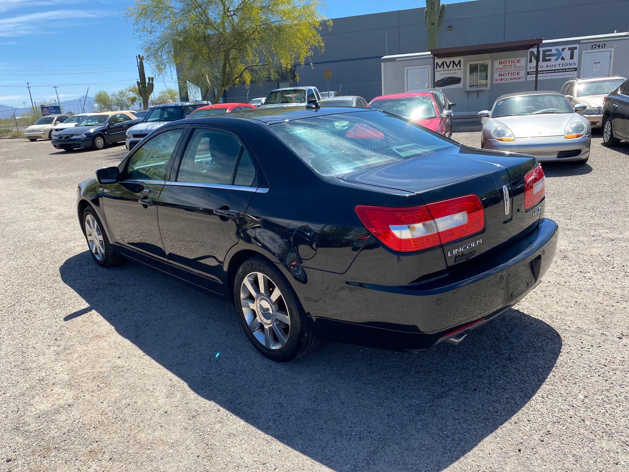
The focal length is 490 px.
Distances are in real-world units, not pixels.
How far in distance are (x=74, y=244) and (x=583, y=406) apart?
237 inches

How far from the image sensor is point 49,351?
3.66 metres

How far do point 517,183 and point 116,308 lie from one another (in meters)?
3.39

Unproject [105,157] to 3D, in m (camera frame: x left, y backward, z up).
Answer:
(7.39, -17.39, 2.78)

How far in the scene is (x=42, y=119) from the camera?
29719 millimetres

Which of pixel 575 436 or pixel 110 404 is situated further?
pixel 110 404

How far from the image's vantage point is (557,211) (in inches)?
237

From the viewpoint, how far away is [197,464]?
7.98 feet

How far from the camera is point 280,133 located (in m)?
3.19

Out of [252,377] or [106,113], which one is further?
[106,113]

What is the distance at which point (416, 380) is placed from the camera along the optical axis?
2.96m

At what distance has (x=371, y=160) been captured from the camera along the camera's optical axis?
3.11 m

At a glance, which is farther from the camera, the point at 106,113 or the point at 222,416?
the point at 106,113

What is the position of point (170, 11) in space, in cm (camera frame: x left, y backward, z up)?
(663, -2264, 1035)

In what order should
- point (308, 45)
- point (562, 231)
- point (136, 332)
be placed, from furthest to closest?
point (308, 45) > point (562, 231) > point (136, 332)

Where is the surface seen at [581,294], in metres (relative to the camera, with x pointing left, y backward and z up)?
(-2.08, -3.82, -0.45)

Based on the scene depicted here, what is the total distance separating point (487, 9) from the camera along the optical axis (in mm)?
32688

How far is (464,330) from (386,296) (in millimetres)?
491

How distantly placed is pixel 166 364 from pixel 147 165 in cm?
181

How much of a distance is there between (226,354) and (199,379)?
0.32 meters

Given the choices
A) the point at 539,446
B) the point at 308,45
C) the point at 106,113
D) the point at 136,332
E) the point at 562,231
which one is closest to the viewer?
the point at 539,446

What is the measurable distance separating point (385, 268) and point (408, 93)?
9.82 meters

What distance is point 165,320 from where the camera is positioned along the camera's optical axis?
4027 mm
